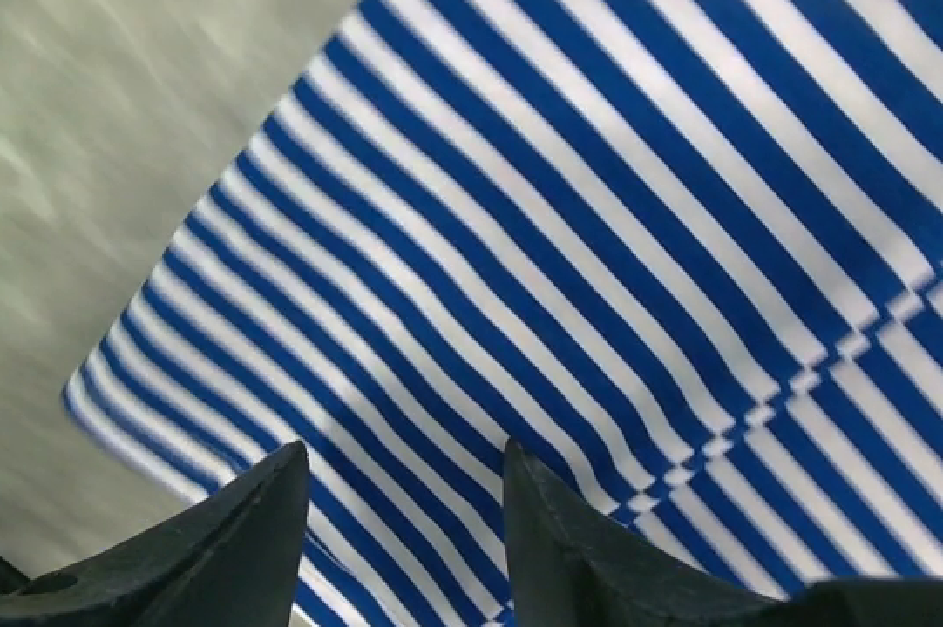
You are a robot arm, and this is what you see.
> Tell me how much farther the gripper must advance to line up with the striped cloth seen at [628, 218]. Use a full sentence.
Along where the gripper points, the separation between its tips and the striped cloth is 24 mm.
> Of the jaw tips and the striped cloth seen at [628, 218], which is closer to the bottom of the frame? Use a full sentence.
The jaw tips are nearer the bottom of the frame than the striped cloth seen at [628, 218].
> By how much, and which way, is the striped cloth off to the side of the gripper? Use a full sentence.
Seen from the wrist camera, the striped cloth is offset from the fingertips by 43 mm to the right.
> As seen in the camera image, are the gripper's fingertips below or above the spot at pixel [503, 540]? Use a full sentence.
In the camera image, the gripper's fingertips are above the spot at pixel [503, 540].
